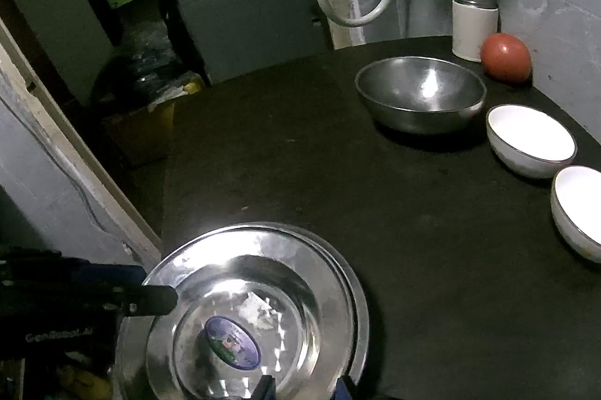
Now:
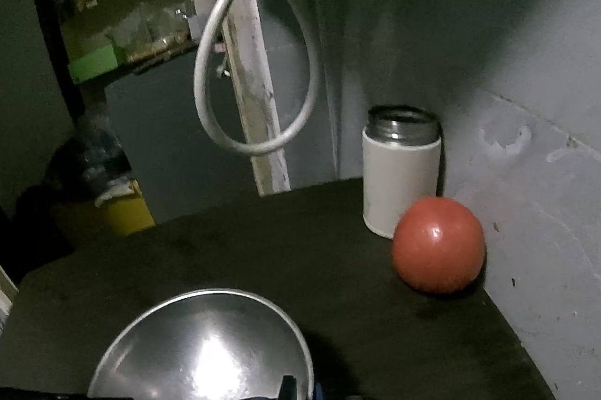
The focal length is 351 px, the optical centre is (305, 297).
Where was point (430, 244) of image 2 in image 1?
[503, 54]
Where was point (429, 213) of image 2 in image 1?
[499, 40]
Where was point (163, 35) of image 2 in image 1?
out of view
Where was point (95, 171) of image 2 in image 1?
[148, 78]
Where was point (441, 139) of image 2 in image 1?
[497, 8]
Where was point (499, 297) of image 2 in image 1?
[543, 89]
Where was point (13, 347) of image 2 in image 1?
[194, 134]
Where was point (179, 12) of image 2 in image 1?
out of view
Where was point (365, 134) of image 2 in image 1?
[454, 2]
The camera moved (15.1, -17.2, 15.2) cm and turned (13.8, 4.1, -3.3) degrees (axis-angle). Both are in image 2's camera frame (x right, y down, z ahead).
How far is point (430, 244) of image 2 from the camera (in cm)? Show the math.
In image 1: (503, 54)
Lens distortion: too large to triangulate
Depth ≈ 23.0 cm
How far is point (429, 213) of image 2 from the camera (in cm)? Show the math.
In image 1: (499, 40)
Lens distortion: too large to triangulate
Depth ≈ 23.4 cm
